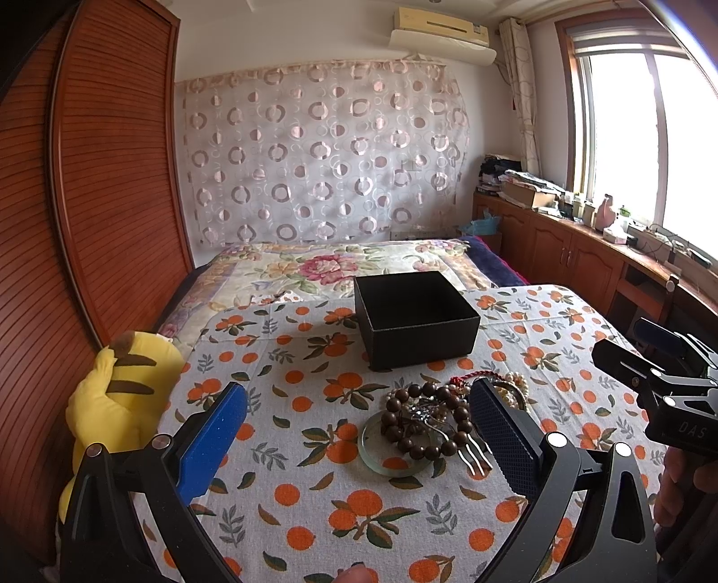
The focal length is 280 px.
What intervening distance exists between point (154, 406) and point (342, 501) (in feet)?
1.38

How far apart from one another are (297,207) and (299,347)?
1902 mm

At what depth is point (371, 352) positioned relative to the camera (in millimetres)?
294

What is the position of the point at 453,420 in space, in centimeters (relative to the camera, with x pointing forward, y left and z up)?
(23.2, -8.9, -10.8)

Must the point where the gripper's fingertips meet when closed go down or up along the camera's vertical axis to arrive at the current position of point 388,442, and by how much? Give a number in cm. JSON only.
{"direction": "down", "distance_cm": 8.9}

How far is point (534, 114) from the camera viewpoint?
4.777 feet

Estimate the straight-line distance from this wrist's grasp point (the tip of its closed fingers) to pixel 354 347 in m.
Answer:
0.21

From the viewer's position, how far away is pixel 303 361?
0.32 meters

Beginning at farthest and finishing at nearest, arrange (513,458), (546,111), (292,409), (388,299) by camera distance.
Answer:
(546,111) > (388,299) > (292,409) > (513,458)

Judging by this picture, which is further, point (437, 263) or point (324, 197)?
point (324, 197)

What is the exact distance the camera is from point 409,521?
0.16 metres

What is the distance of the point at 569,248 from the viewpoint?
3.935ft

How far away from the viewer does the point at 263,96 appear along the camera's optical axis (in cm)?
152.6

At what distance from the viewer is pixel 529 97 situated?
1.38 meters

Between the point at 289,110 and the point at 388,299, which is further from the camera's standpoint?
the point at 289,110

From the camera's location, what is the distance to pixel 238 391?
102 mm

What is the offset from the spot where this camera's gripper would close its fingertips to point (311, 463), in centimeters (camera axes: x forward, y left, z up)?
(7.8, 4.0, -10.2)

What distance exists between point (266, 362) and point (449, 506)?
10.13 inches

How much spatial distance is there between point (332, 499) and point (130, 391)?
43.2cm

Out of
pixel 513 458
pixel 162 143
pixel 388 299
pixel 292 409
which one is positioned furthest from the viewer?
pixel 162 143

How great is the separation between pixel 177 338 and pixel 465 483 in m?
0.79

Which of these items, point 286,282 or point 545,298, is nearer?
point 545,298

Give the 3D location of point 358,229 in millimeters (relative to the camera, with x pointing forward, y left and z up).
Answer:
(2179, 0, 616)

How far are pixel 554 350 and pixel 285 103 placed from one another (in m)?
2.17

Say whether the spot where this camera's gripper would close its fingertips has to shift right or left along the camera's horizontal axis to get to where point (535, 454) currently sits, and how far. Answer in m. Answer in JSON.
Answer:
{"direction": "right", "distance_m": 0.049}

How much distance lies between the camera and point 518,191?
157.9cm

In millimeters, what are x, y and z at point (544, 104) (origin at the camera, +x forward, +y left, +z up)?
(1343, -1454, 1576)
